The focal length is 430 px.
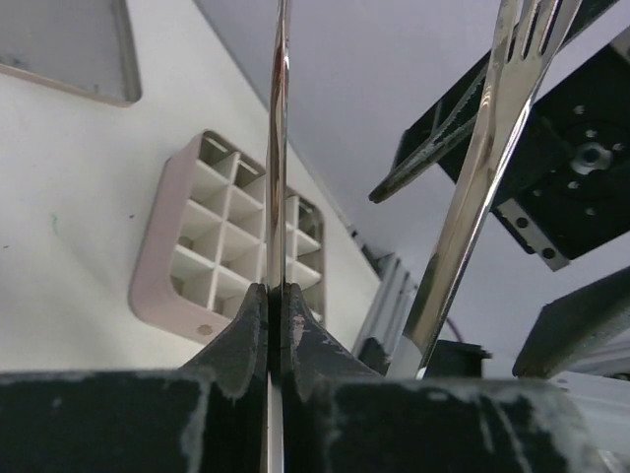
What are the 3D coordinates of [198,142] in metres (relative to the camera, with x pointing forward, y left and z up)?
(0.380, 0.107, 0.085)

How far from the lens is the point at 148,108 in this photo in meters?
0.424

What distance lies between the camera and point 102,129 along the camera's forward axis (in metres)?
0.371

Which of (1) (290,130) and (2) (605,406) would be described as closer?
(2) (605,406)

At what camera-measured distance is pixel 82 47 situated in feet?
1.263

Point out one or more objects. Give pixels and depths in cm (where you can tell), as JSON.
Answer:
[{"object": "box", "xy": [227, 246], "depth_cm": 39.1}, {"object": "tweezers", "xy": [280, 148]}]

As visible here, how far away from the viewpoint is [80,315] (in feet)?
0.965

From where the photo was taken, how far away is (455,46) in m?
0.576

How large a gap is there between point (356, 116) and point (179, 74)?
0.285 m

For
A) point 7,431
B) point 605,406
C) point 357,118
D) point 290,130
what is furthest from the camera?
point 290,130

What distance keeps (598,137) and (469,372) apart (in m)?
0.284

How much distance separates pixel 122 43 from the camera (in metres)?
0.430

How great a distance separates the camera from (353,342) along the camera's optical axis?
1.815ft

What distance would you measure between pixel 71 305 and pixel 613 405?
0.442 metres

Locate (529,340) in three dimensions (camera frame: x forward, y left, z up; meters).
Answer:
(0.182, -0.088, -0.043)

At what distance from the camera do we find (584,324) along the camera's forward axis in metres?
0.164

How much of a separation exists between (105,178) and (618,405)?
1.555 feet

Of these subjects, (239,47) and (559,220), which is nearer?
(559,220)
